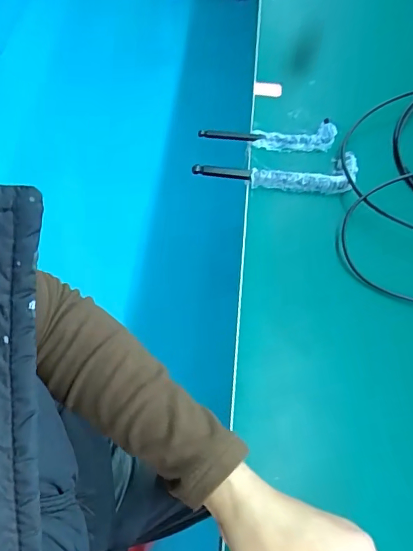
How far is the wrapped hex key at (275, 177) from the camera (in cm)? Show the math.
Edges: (194, 175), (357, 161)
True size ≈ 18.7 cm
Size in the image = sqrt((357 - 194)^2 + (175 - 161)^2) = 164 px
Focal length ≈ 420 px
Depth = focal length * true size / size in the image = 420 * 18.7 / 164 = 47.9 cm
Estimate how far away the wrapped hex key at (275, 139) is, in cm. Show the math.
Edges: (201, 138), (335, 125)
True size ≈ 16.3 cm
Size in the image = sqrt((335 - 201)^2 + (138 - 125)^2) = 135 px
Depth = focal length * true size / size in the image = 420 * 16.3 / 135 = 50.7 cm
